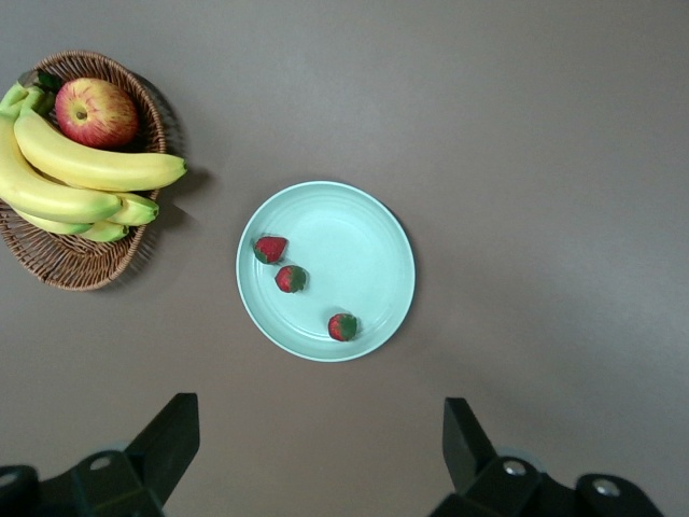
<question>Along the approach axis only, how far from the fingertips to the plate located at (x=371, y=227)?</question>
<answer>29.9 cm</answer>
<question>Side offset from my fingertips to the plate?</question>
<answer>right by 3.6 cm</answer>
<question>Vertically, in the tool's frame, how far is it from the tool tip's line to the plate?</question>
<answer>up by 7.5 cm</answer>
